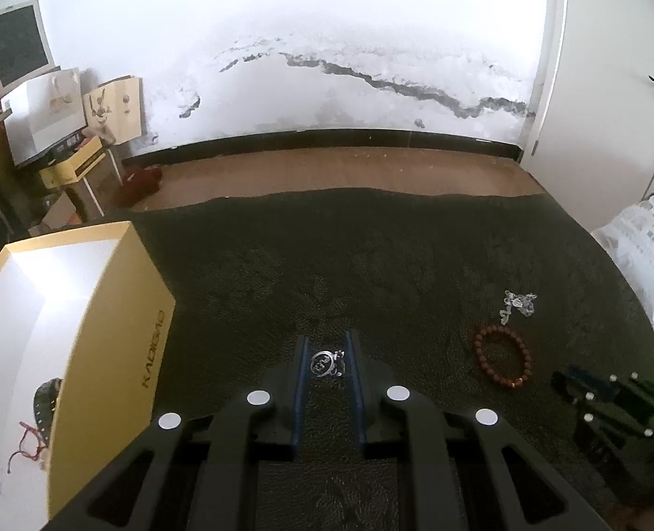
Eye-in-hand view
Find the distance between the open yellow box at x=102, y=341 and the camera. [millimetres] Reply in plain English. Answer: The distance from the camera to the open yellow box at x=102, y=341 is 140 millimetres.
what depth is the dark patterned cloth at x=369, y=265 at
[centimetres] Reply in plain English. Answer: The dark patterned cloth at x=369, y=265 is at a depth of 30.0 centimetres.
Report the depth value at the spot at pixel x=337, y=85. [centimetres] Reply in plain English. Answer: The distance from the camera to the spot at pixel x=337, y=85 is 121.6 centimetres.
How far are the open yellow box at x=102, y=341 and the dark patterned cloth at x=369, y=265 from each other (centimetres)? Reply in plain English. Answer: The real-world distance between the open yellow box at x=102, y=341 and the dark patterned cloth at x=369, y=265 is approximately 25.4 centimetres.
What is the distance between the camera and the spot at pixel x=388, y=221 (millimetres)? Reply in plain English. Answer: The camera sees the spot at pixel x=388, y=221 at a depth of 349 millimetres.
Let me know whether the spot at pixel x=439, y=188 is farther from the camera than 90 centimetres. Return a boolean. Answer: True
